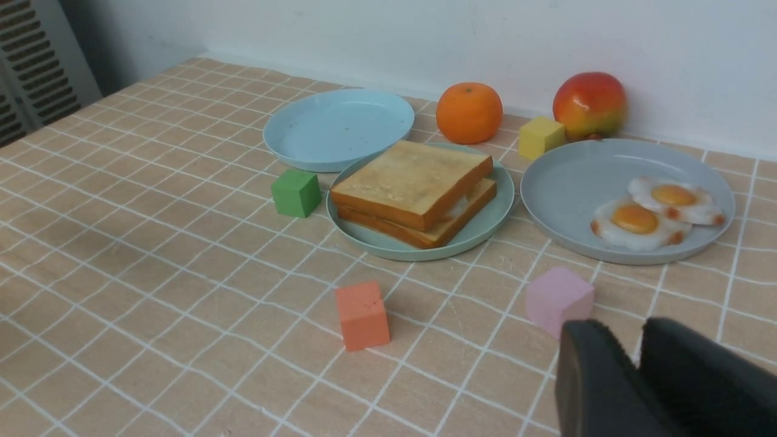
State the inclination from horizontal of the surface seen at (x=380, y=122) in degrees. 2 deg.
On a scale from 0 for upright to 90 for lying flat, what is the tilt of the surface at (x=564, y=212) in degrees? 89 deg.
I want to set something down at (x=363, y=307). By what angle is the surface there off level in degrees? 2 deg.
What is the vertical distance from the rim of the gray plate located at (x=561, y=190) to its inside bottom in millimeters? 15 millimeters.
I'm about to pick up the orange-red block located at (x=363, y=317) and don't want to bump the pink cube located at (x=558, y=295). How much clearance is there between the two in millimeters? 107 millimeters.
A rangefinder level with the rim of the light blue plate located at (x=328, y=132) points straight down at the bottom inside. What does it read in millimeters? 15 millimeters.
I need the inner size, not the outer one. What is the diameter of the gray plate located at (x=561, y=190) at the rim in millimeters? 179 millimeters.
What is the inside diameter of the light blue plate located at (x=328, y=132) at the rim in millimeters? 166 millimeters.
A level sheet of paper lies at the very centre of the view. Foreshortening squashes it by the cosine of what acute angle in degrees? 53 deg.
